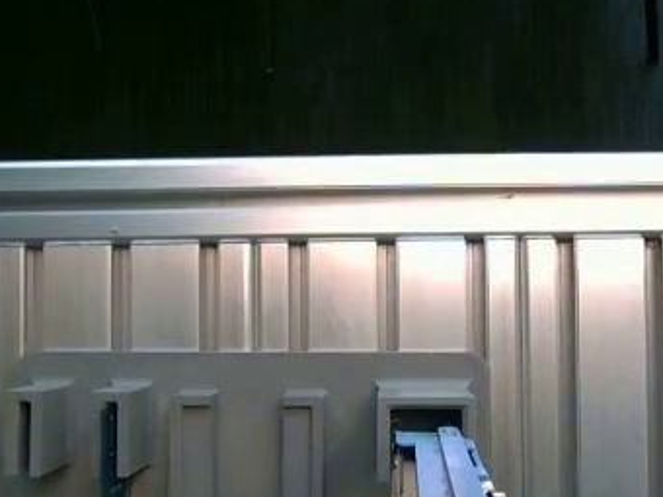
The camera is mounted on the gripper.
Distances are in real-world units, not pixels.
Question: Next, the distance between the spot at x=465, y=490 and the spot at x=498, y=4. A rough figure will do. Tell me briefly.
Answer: ~1059 mm

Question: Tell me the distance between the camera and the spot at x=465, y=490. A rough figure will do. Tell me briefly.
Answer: 184 mm from the camera.

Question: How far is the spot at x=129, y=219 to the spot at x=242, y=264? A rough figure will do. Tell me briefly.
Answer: roughly 54 mm

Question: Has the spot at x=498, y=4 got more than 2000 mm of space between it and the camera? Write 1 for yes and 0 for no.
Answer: 0

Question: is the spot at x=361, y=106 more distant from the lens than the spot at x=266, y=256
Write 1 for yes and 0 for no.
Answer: 1

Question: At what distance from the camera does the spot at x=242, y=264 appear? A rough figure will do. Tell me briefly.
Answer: Approximately 347 mm.

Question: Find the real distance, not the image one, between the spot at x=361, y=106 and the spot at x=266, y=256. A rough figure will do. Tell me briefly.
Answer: It comes to 831 mm.

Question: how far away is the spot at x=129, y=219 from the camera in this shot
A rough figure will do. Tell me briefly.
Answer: About 351 mm.

